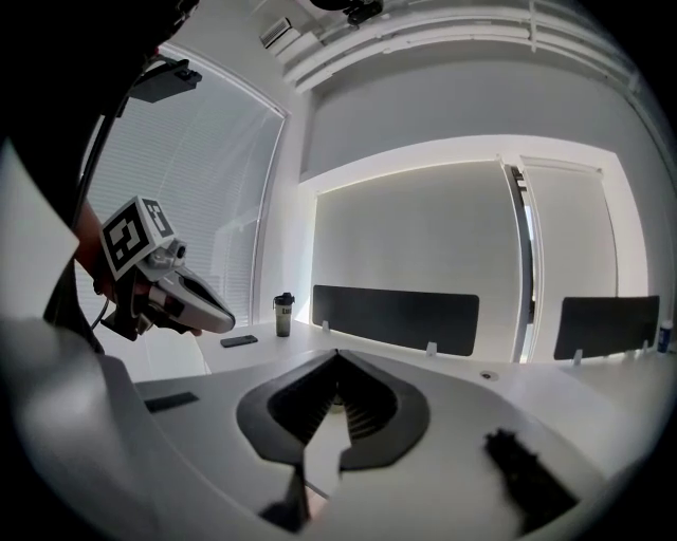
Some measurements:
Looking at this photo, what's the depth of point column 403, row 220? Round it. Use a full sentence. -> From where the picture was taken, point column 403, row 220 is about 0.86 metres away.
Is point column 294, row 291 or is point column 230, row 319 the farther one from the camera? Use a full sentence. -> Of point column 294, row 291 and point column 230, row 319, the one sitting further away is point column 294, row 291.
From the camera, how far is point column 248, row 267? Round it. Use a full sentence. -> In camera coordinates, point column 248, row 267 has a depth of 0.88 metres.
